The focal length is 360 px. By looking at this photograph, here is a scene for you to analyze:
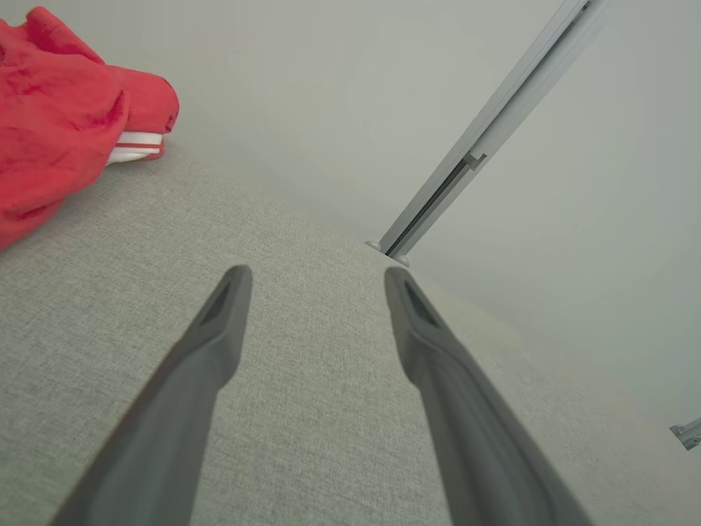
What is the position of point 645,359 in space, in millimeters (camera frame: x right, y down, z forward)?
(744, 242, 919)

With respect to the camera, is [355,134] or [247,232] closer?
[247,232]

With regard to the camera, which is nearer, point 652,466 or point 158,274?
point 158,274

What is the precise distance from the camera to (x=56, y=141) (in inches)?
7.88

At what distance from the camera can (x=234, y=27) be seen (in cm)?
56.2

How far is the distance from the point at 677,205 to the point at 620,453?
1.855 feet

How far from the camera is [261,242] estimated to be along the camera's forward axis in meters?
0.324

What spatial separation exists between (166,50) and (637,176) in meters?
0.889

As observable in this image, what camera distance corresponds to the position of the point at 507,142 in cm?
66.4

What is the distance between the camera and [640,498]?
0.351m

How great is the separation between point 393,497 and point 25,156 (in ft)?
0.959

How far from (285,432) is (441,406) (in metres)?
0.158

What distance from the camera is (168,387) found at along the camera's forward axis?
0.216 ft

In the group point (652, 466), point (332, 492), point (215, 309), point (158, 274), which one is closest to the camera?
point (215, 309)

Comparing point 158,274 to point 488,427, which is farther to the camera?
point 158,274

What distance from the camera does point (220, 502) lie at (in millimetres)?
162

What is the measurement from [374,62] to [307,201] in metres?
0.280

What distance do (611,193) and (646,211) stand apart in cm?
8.7

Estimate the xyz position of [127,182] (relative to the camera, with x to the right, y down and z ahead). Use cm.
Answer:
(-19.0, -6.9, 28.9)

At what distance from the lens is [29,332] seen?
0.166m

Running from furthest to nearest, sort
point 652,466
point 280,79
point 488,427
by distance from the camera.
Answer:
point 280,79 → point 652,466 → point 488,427

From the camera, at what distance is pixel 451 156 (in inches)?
26.59

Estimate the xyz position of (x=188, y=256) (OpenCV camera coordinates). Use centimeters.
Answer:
(-12.0, -0.5, 25.9)
